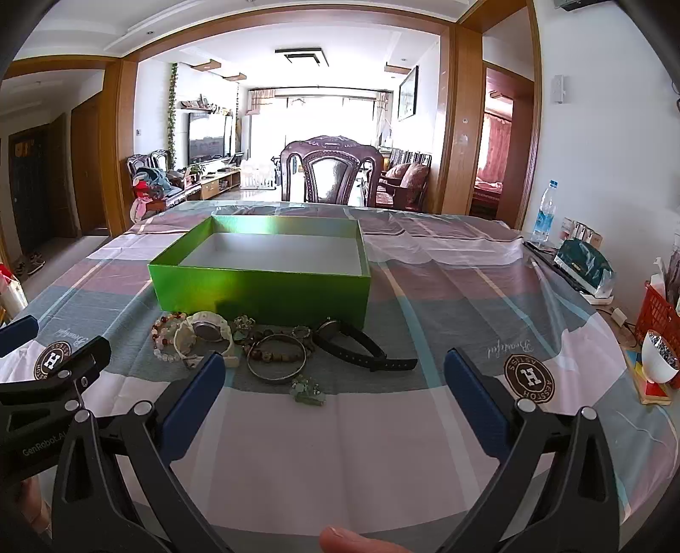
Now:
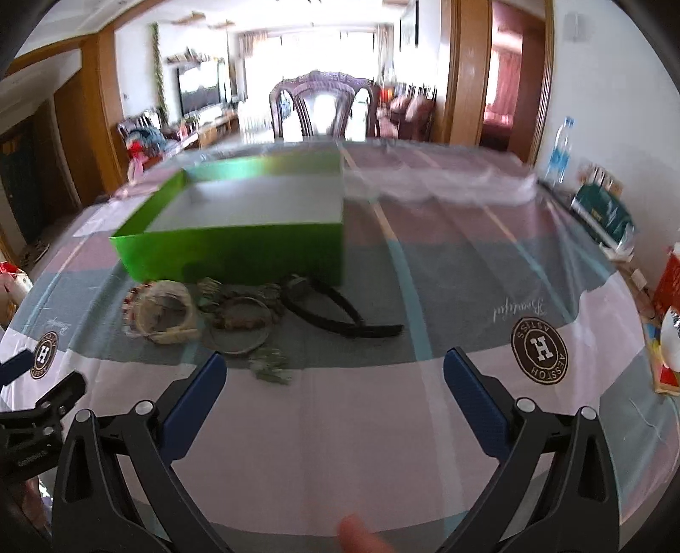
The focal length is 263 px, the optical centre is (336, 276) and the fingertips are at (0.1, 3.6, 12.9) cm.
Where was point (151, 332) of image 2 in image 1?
[188, 356]
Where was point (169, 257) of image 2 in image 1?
[202, 292]
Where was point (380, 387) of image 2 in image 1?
[401, 407]
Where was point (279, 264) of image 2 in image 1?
[308, 310]
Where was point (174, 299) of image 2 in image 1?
[213, 329]
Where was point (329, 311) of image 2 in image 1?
[355, 348]
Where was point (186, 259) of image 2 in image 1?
[220, 296]
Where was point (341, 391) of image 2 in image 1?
[368, 411]
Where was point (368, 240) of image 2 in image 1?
[380, 296]
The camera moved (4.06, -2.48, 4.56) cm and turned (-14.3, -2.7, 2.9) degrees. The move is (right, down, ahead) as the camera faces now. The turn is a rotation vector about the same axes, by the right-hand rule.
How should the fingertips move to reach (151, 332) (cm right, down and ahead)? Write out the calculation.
Match in image 1: (188, 356)
Lens distortion: too large to triangulate
Depth ≈ 21.6 cm
Right of the camera ≈ -18.9 cm
Down from the camera ≈ 5.6 cm
Offset = (right, down, depth) − fingertips = (-18.9, 5.6, 21.6) − (0.1, 3.6, 12.9) = (-19.0, 2.0, 8.7) cm
If I closed now, would that point be between the fingertips? no
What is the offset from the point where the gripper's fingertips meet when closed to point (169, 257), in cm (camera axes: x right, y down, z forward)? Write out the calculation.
Match in image 1: (202, 292)
Lens distortion: too large to triangulate
Depth ≈ 23.9 cm
Right of the camera ≈ -17.8 cm
Down from the camera ≈ -2.1 cm
Offset = (right, down, depth) − fingertips = (-17.8, -2.1, 23.9) − (0.1, 3.6, 12.9) = (-17.9, -5.7, 11.0) cm
If I closed now, would that point be between the fingertips? no
